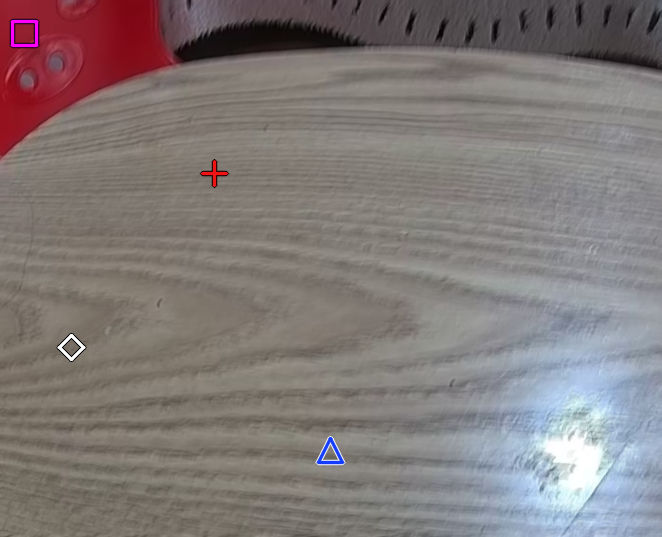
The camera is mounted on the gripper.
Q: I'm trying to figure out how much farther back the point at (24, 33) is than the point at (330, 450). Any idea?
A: 45.9 cm farther.
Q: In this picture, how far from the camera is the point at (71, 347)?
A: That's 16.8 cm.
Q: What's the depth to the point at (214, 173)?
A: The depth is 22.8 cm.
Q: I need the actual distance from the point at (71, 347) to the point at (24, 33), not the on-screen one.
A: They're about 59.9 cm apart.
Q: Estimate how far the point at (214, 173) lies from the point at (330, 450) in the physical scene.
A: Straight line: 13.5 cm.
